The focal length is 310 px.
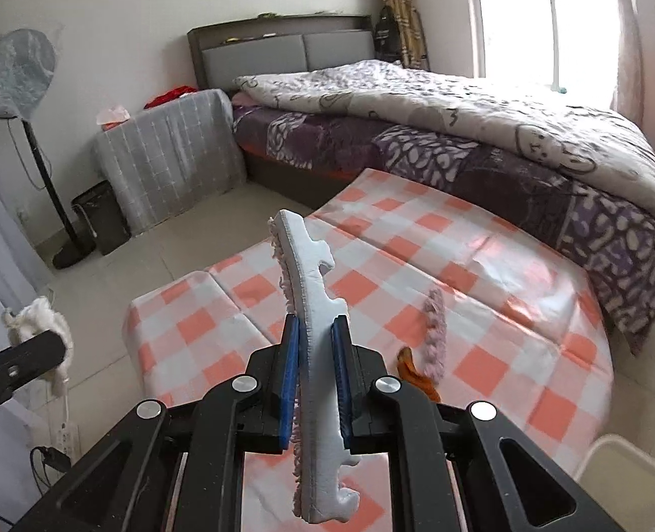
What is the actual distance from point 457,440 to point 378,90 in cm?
107.2

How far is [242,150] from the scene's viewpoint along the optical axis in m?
1.44

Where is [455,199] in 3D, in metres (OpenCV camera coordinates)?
(0.280, -0.142, 0.627)

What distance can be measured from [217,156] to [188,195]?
0.23 metres

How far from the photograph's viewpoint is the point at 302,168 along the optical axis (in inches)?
42.94

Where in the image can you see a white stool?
[630, 490]

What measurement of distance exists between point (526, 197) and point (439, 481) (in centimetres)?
62.6

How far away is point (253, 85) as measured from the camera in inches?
54.31

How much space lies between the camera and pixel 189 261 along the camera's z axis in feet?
3.45

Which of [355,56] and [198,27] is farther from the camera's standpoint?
[355,56]

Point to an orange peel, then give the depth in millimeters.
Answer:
(415, 371), 328 millimeters

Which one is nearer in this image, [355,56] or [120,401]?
[120,401]

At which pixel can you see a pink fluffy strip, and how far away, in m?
(433, 332), 0.380 m

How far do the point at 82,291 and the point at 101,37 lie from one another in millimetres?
1399

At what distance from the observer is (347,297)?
1.496 feet

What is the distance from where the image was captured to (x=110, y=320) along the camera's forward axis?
84.2 cm

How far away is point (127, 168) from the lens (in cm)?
110.5

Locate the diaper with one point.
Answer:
(39, 319)

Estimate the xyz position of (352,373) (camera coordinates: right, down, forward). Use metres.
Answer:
(0.007, 0.032, 0.088)

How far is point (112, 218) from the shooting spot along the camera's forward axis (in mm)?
1141
